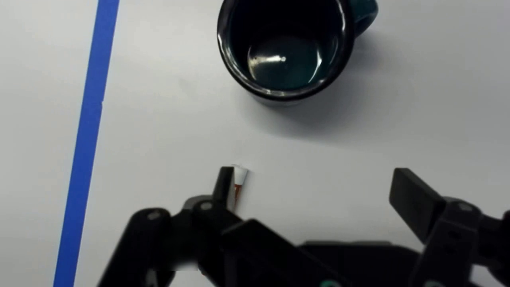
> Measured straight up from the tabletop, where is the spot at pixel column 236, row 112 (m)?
Its height is 0.000 m.
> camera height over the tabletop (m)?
It's 0.315 m up.
